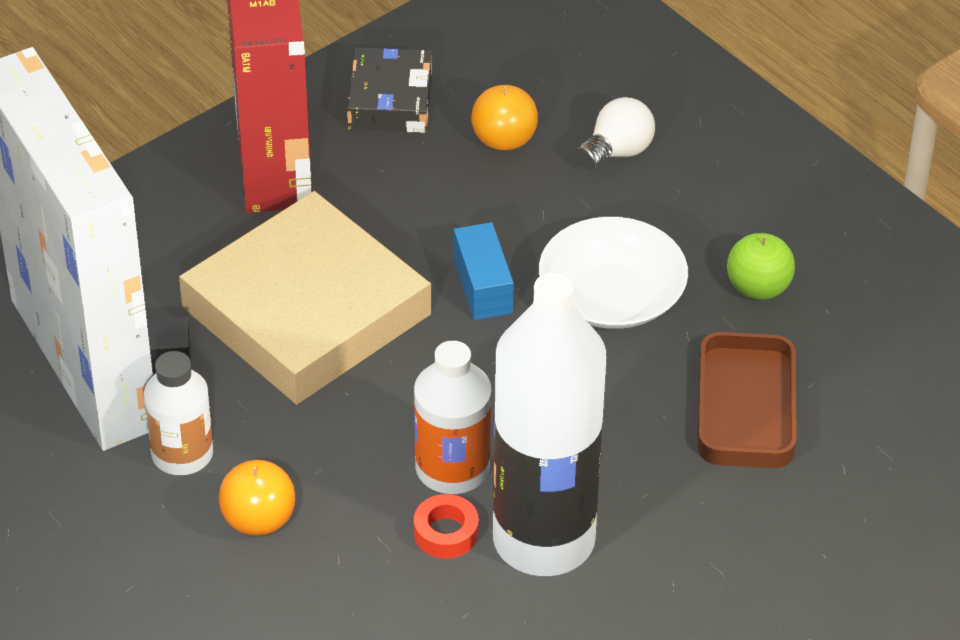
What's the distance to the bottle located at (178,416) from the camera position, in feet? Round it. 8 ft
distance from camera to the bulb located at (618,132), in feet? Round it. 9 ft
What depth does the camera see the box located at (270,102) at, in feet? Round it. 9 ft
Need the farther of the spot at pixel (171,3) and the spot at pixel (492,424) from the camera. the spot at pixel (171,3)
